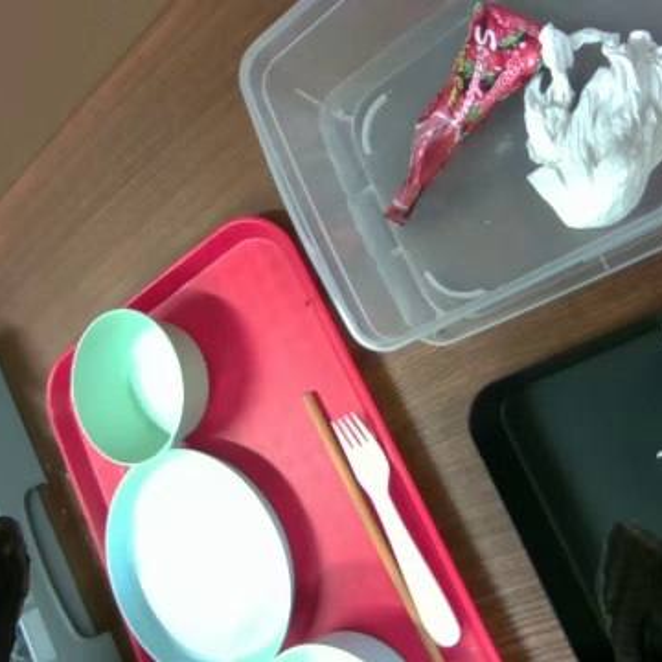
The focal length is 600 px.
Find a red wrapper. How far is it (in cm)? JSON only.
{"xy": [499, 56], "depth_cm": 34.1}
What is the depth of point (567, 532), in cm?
34.5
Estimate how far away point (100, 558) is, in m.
0.535
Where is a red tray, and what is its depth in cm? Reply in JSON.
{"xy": [234, 295], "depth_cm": 45.7}
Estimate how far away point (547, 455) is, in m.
0.349
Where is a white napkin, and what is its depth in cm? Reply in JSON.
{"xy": [598, 146], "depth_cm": 29.8}
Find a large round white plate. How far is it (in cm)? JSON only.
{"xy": [197, 550], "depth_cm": 47.8}
